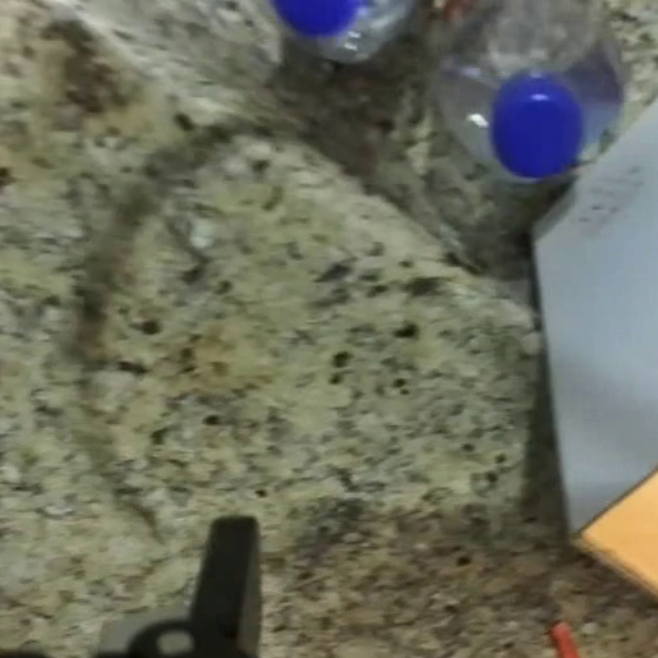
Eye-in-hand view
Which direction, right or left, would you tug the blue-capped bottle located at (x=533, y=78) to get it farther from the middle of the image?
right

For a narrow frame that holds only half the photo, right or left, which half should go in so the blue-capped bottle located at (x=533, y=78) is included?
right

